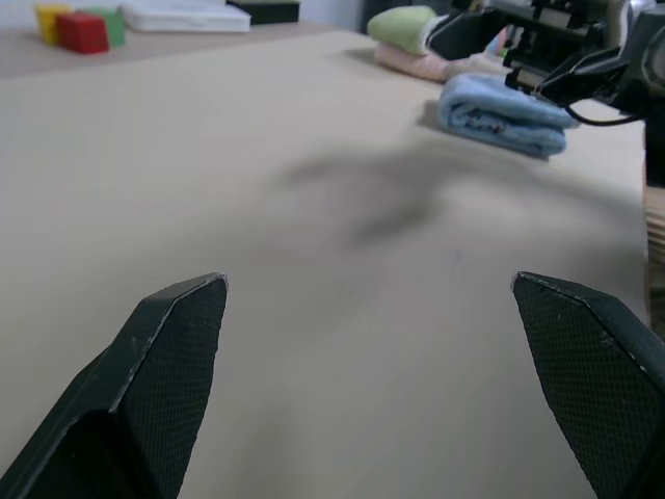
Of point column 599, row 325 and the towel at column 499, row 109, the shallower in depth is point column 599, row 325.
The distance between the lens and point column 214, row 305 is 3.7 inches.
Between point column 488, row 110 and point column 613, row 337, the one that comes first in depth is point column 613, row 337.
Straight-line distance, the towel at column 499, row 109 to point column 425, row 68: 9.1 inches.
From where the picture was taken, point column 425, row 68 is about 25.1 inches away.
